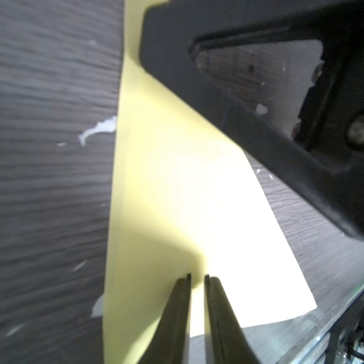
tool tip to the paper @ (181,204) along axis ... 0.4in
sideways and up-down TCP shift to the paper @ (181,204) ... 0.2in to the left and 1.6in up
